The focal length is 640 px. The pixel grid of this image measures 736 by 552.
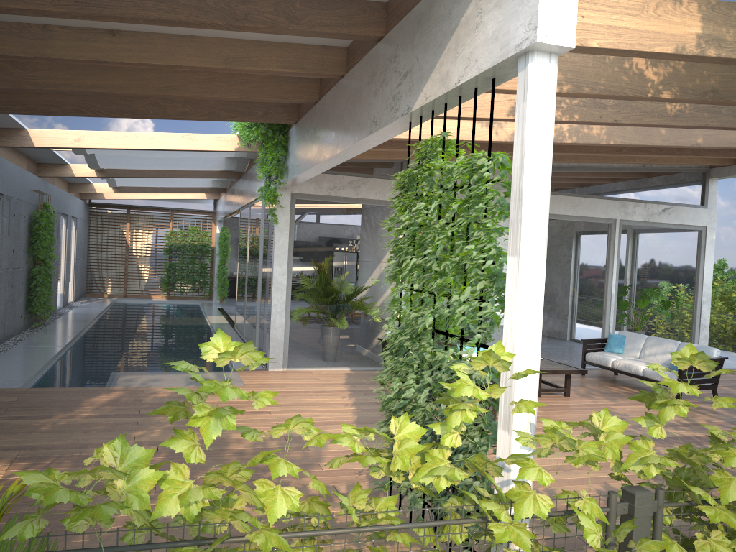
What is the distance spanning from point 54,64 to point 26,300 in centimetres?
753

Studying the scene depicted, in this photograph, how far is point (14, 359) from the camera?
9.33 m

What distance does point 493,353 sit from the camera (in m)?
2.20

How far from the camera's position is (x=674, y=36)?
428 cm

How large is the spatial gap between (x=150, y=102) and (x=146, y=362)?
4359mm

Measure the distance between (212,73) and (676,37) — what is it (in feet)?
14.4

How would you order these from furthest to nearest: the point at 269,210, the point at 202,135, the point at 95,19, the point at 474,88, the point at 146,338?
the point at 146,338 → the point at 202,135 → the point at 269,210 → the point at 95,19 → the point at 474,88

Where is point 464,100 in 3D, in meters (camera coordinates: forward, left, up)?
(3.77, -0.57, 1.04)

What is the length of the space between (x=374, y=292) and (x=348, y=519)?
5.85 m

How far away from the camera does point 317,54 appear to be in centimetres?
579

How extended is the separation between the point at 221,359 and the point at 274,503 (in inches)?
19.6

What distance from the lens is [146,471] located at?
71.6 inches

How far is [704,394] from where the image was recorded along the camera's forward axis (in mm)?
9335

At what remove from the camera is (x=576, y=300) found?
11.0m

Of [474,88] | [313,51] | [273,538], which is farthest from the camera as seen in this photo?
[313,51]

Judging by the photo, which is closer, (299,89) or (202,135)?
(299,89)

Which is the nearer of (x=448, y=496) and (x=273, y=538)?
(x=273, y=538)

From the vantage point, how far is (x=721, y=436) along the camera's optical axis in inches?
103

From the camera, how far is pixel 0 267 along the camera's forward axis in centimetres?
1046

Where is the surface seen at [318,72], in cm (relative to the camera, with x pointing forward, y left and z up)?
(580, 45, 185)

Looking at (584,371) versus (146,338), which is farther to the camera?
(146,338)

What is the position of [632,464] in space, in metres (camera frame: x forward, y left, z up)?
(2.55, -1.06, -0.75)

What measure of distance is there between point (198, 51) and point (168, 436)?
11.4ft
